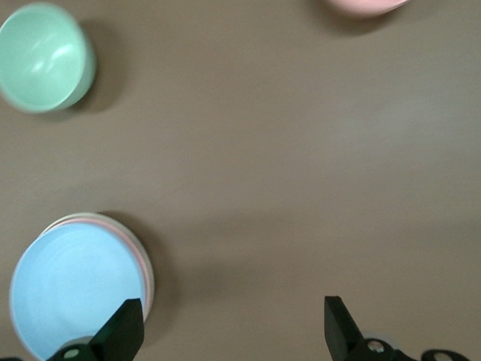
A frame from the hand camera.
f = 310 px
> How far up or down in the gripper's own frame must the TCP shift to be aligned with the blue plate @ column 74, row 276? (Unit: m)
0.090 down
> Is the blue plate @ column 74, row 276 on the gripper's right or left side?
left
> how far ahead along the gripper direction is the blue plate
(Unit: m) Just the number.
0.257
